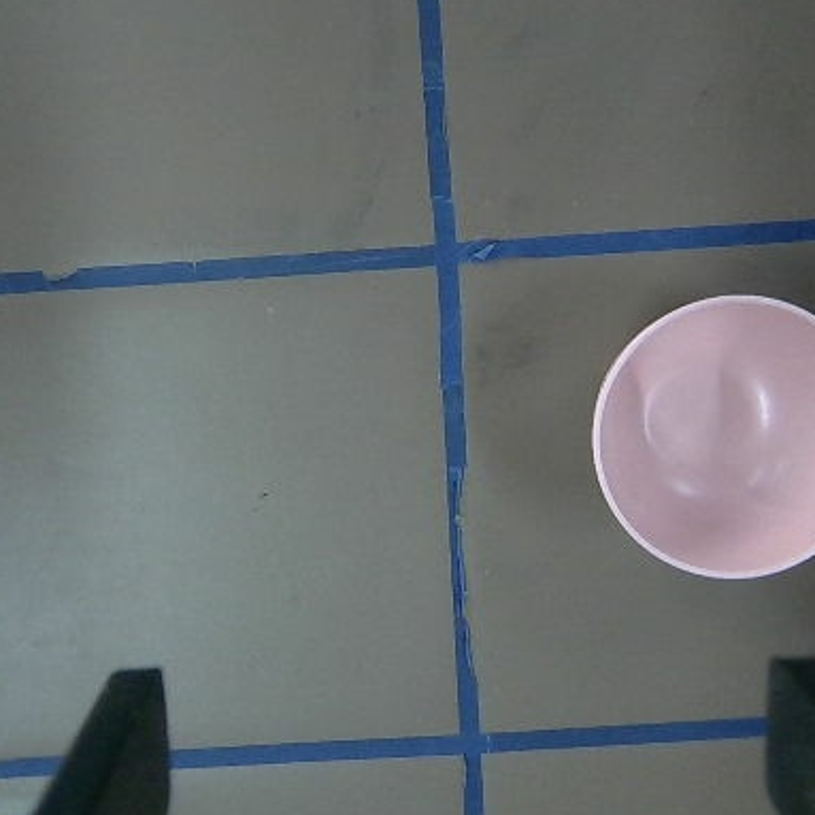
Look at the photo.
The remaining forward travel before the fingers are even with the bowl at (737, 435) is 0.300 meters.
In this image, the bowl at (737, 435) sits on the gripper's right.
